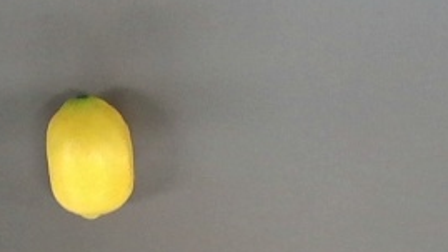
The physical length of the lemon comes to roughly 8.7 centimetres.
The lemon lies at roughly 43.7 centimetres from the camera.
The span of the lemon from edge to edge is 5.9 centimetres.
